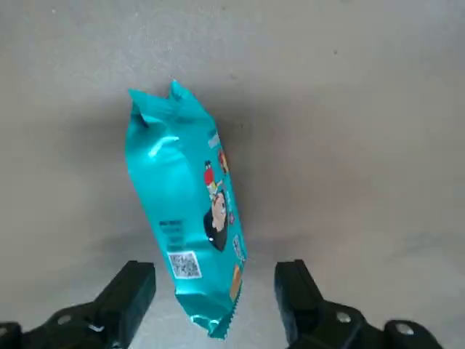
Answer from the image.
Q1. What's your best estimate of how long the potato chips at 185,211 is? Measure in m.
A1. 0.122

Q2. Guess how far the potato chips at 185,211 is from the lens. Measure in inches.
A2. 5.0

